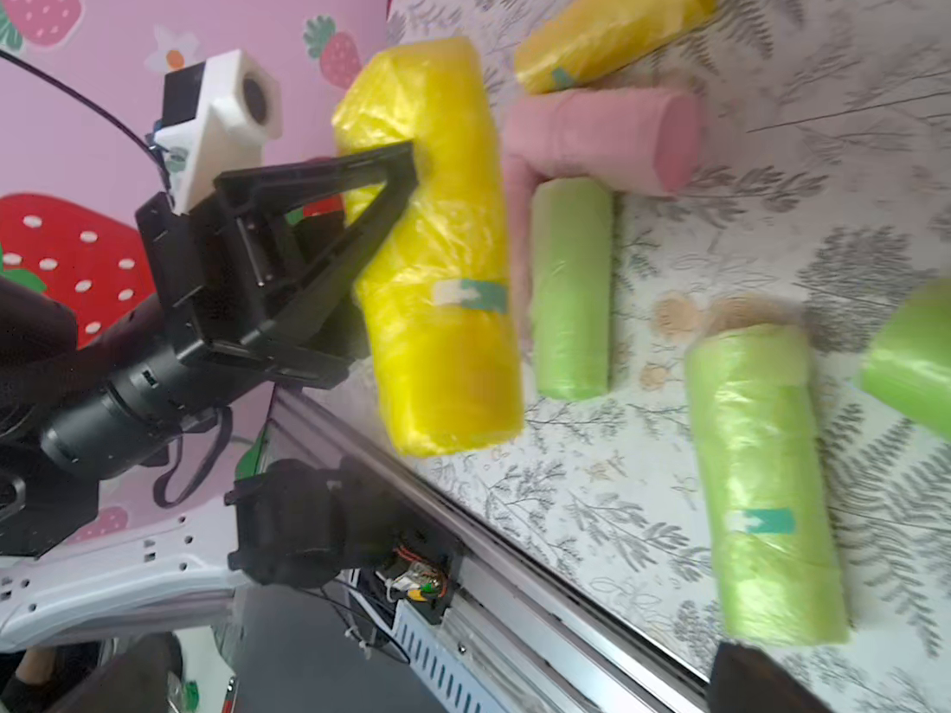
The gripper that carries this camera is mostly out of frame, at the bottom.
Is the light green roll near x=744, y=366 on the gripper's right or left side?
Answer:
Going by the photo, right.
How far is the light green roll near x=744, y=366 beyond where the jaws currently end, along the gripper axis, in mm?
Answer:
The light green roll near x=744, y=366: 192 mm.
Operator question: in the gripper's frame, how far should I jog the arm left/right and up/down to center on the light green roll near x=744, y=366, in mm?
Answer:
Go 152 mm right and 42 mm down.
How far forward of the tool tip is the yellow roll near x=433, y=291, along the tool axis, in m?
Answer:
Close to 0.126 m.
